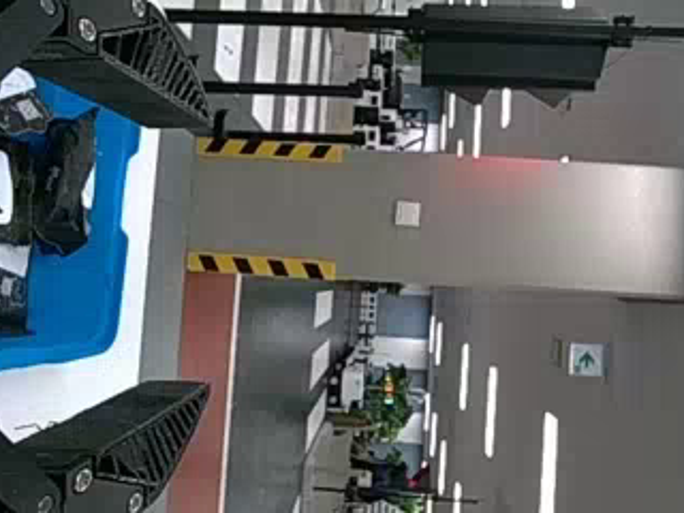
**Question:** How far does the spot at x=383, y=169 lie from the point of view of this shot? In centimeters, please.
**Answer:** 242.8 cm

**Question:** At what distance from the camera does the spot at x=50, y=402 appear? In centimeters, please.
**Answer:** 51.8 cm

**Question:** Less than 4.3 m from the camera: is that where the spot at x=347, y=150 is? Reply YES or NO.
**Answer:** YES

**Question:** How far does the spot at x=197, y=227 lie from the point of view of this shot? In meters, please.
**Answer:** 2.484 m

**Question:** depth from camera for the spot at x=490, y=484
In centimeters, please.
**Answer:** 593.5 cm

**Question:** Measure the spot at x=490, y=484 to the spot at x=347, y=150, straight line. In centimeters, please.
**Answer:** 534.0 cm

